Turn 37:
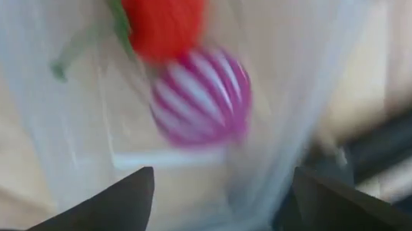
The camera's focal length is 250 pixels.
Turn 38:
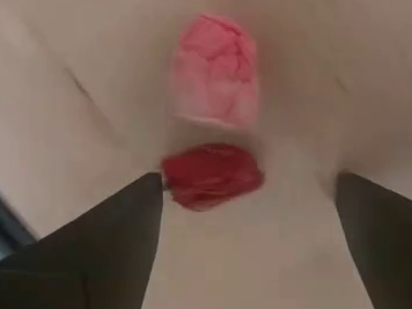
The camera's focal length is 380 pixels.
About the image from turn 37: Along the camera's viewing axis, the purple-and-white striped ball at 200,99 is 5in out.
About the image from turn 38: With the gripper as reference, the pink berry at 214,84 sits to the left.
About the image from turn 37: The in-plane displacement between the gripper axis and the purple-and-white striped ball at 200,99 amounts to 0in left and 1in up.
